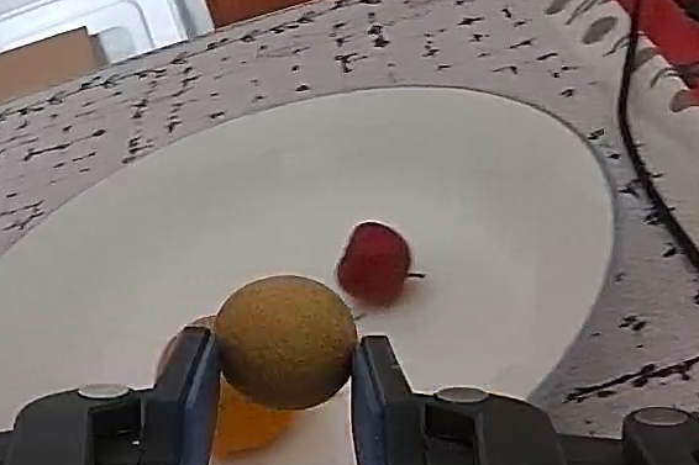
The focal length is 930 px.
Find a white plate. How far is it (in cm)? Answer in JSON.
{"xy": [502, 205], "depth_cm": 27.8}
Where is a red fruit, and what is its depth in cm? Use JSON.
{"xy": [372, 273], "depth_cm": 27.2}
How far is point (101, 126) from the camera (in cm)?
49.3
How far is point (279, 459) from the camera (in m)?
0.234
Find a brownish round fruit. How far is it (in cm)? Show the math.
Position in the image: (282, 328)
Edge pixels: (286, 275), (286, 410)
Size in the image = 410 - 275 = 135 px
Real size ~ 2.0 cm
Distance from the camera = focal length * real size / size in the image = 930 * 2.0 / 135 = 13.8 cm
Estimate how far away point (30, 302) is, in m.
0.302
